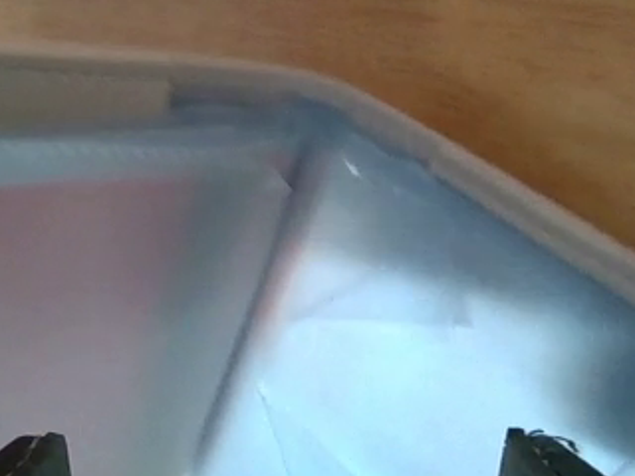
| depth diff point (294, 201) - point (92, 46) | -0.035 meters |
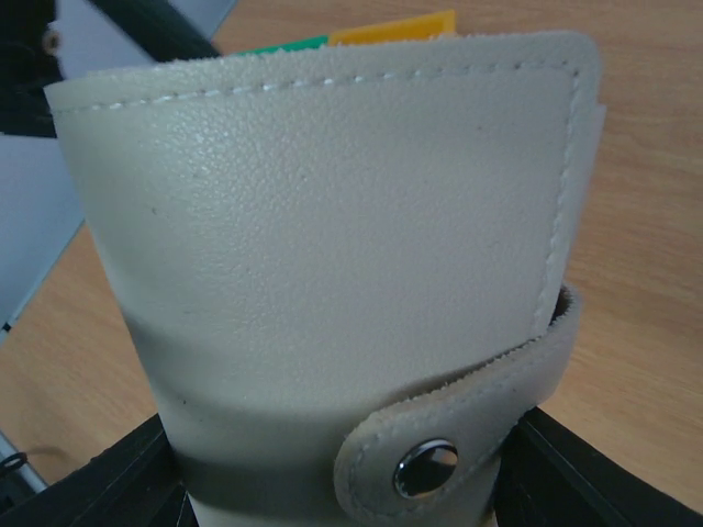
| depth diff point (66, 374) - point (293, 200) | 0.416 meters |
